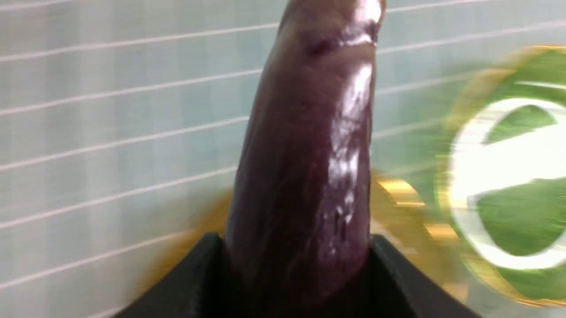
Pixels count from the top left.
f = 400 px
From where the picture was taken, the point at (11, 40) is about 12 in away.
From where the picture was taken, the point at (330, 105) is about 3 in away.
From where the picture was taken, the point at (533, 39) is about 17 in away.
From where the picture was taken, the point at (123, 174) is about 12 in away.
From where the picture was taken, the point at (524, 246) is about 15 in away.
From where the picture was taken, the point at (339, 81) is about 3 in away.
